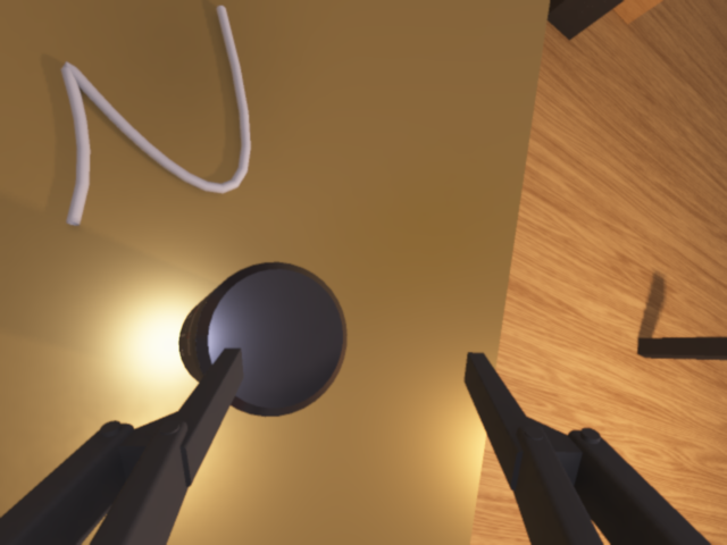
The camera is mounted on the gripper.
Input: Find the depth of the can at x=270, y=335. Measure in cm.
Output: about 16.6 cm
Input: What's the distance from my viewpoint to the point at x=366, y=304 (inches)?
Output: about 12.9 in
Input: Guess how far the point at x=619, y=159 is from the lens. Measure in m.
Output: about 2.130 m
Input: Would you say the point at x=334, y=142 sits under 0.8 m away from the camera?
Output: yes
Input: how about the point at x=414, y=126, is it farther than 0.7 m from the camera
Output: no
